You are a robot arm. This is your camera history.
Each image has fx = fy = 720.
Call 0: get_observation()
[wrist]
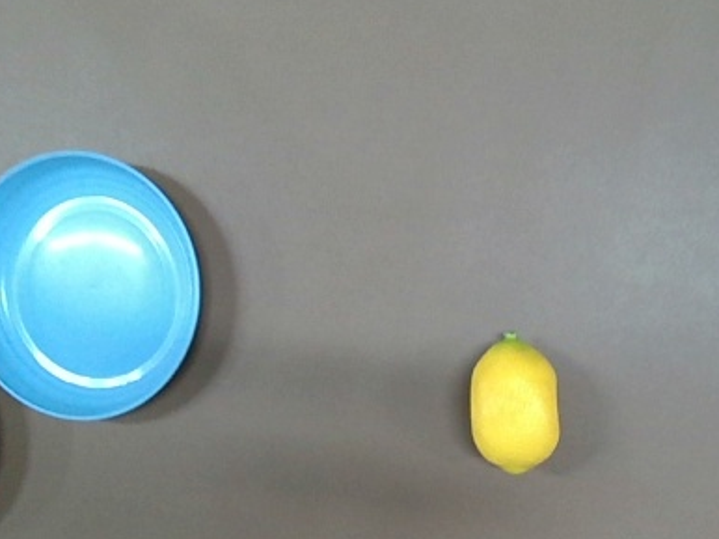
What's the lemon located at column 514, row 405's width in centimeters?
5.7
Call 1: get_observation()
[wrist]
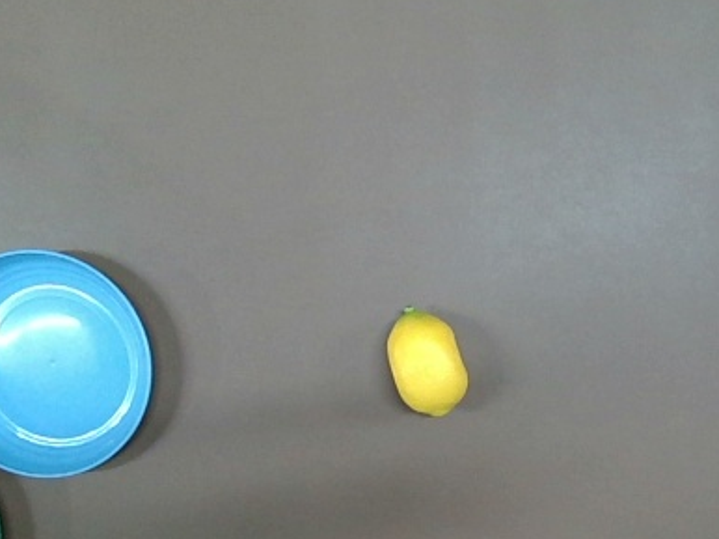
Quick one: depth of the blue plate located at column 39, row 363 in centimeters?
62.9
